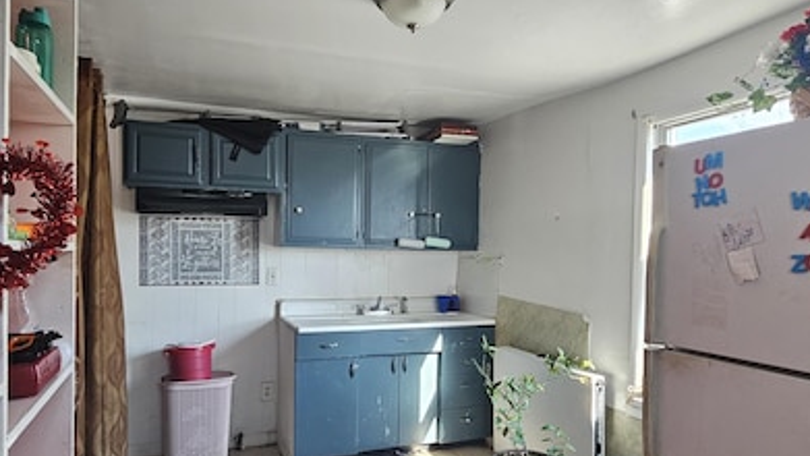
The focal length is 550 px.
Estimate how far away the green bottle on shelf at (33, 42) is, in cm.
131.4
